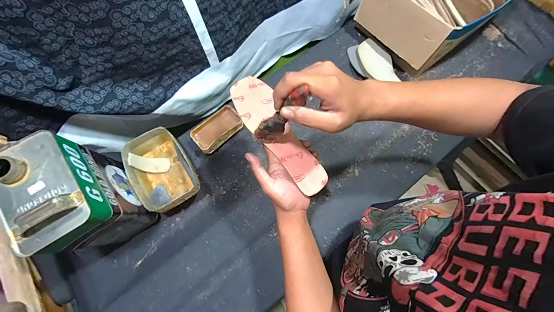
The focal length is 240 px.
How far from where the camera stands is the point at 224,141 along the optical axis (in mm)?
603

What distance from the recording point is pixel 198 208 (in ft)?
2.01

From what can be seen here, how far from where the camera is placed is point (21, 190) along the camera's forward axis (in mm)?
355

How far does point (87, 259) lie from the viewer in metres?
0.55

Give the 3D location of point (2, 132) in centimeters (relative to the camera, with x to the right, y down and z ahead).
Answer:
(-61.7, -5.3, 54.1)

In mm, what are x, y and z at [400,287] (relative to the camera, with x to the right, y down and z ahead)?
(131, 140, 256)

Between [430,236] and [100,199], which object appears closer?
[430,236]

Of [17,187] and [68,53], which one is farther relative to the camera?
[68,53]

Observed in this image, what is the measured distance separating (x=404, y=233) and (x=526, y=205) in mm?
140

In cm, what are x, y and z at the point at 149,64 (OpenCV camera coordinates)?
(-32.3, -23.1, 60.9)

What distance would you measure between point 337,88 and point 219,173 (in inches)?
17.31

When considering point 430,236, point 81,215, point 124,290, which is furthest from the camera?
point 124,290

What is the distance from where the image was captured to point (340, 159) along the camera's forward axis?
620 millimetres

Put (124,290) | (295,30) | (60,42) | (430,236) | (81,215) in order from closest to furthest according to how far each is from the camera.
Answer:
(430,236)
(81,215)
(60,42)
(124,290)
(295,30)

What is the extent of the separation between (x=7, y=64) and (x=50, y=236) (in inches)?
13.60

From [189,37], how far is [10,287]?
0.59 m

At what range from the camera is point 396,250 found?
31.3cm

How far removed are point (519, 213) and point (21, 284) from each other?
666mm

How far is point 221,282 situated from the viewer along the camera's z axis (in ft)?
1.76

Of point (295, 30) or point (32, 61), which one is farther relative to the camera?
point (295, 30)

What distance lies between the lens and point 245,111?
414mm

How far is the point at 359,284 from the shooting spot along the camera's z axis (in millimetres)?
338

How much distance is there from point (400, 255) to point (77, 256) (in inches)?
25.86
